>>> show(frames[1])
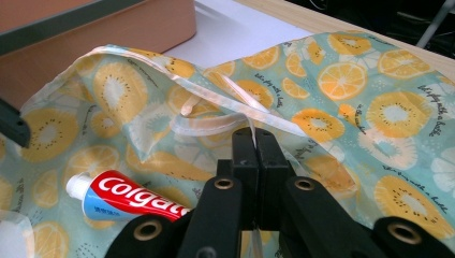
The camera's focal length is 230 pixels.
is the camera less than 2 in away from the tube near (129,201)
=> Nope
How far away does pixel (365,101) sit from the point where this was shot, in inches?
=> 9.1 in
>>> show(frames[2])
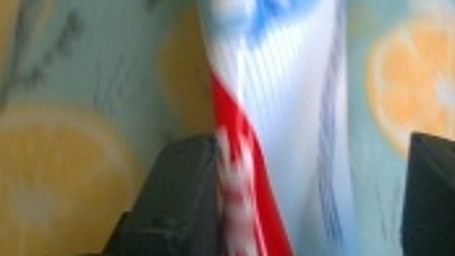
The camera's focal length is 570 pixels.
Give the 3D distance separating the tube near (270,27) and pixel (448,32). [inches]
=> 2.9 in
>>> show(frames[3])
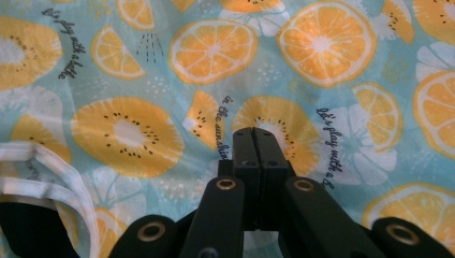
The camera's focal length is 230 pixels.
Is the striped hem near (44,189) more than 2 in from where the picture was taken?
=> Yep
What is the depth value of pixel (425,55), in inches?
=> 5.0 in
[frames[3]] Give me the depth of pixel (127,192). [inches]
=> 4.3 in
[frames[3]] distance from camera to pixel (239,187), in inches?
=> 2.7 in
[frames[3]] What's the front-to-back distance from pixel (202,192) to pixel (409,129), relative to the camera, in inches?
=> 1.0 in
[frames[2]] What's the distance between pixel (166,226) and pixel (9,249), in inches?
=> 3.2 in
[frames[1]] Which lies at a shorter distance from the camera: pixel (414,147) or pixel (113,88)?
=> Pixel (113,88)
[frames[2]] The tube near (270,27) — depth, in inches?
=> 4.7 in
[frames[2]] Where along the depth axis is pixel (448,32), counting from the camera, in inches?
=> 6.5 in
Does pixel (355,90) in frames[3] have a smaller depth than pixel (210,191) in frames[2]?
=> Nope
